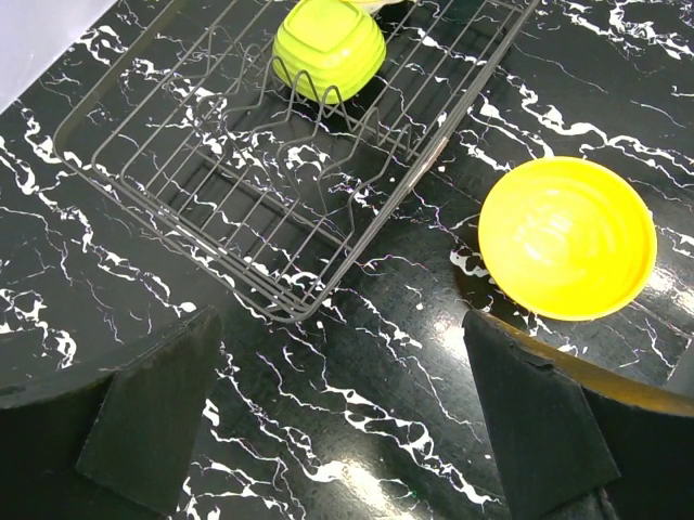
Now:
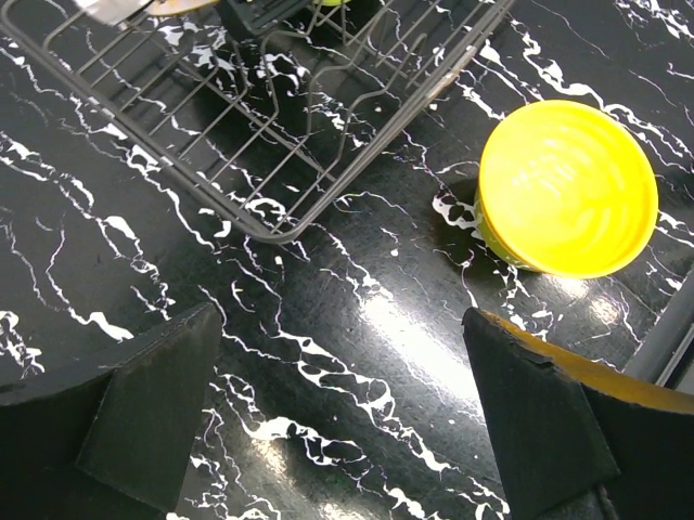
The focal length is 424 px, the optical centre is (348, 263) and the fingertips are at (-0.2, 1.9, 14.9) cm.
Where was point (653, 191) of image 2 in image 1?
[650, 228]
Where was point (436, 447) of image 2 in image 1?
[476, 482]
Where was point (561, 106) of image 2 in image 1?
[548, 162]
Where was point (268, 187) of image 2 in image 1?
[304, 262]
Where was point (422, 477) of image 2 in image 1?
[465, 510]
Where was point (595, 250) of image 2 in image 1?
[603, 289]
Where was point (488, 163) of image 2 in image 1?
[487, 224]
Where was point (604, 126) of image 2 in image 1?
[595, 173]
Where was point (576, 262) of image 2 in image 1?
[584, 303]
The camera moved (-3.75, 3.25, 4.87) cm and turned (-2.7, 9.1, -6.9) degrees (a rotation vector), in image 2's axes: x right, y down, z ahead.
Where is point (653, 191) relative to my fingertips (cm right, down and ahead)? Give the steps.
Same point in image 1: (650, 228)
Lens distortion: small
With the camera's turn undone = (650, 228) rotated by (2.7, -9.1, 6.9) degrees = (562, 241)
Disparity in x = 562 − 653 = -91 px
Pixels from centre = 562 − 348 = 214 px
Depth = (focal length × move right − pixels from centre × move ahead) ÷ disparity = (424 × (-3.75) − 214 × 4.87) ÷ (-91) = (-1590 − 1042.18) ÷ (-91) = -2632.18 ÷ (-91) = 28.9 cm
Right of the camera ≈ 21.1 cm
Down from the camera ≈ -5.0 cm
Offset = (right, down, depth) − fingertips = (21.1, -5.0, 28.9) − (-0.2, 1.9, 14.9) = (21.3, -6.9, 14.0) cm
Would the fingertips close on that exact spot? no
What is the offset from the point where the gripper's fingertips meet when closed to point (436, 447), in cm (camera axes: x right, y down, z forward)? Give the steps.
Same point in image 1: (476, 482)
Lens distortion: small
With the camera's turn undone = (476, 482) rotated by (2.7, -9.1, 6.9) degrees = (379, 460)
Disparity in x = 379 − 436 = -57 px
Pixels from centre = 379 − 348 = 31 px
Depth = (focal length × move right − pixels from centre × move ahead) ÷ disparity = (424 × (-3.75) − 31 × 4.87) ÷ (-57) = (-1590 − 150.97) ÷ (-57) = -1740.97 ÷ (-57) = 30.5 cm
Right of the camera ≈ 6.4 cm
Down from the camera ≈ 13.4 cm
Offset = (right, down, depth) − fingertips = (6.4, 13.4, 30.5) − (-0.2, 1.9, 14.9) = (6.6, 11.5, 15.6) cm
Would the fingertips close on that exact spot? no
